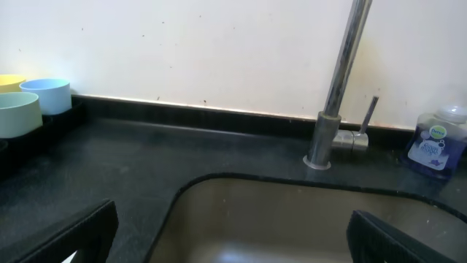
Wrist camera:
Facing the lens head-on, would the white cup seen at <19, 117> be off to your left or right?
right

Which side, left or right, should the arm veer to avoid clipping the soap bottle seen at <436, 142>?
left

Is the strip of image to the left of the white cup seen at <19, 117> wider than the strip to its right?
no

